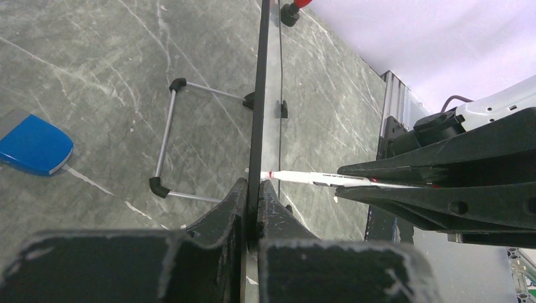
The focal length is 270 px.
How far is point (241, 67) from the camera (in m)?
0.431
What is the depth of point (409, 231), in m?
0.497
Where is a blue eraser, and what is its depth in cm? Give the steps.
Location: (31, 145)
Endpoints: (19, 168), (44, 120)
Apparent span = sqrt((44 - 19)^2 + (168 - 120)^2) = 54 px
Real span ≈ 4.5 cm
Distance from the camera = focal length * real span / apparent span = 270 * 4.5 / 54 = 22.5 cm
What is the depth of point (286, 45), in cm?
52.8
